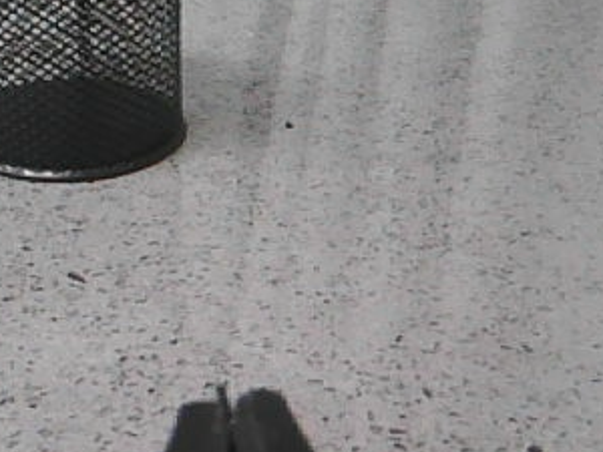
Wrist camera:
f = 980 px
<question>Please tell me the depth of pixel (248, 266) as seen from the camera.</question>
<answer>27.8cm</answer>
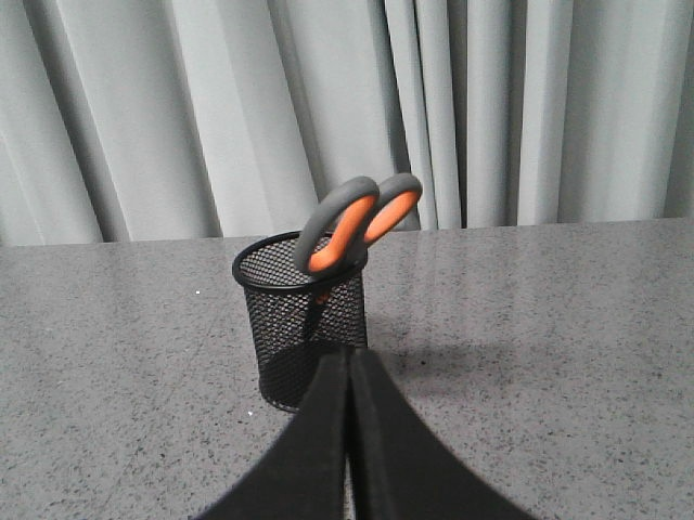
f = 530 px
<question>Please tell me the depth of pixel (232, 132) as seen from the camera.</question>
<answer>59.7cm</answer>
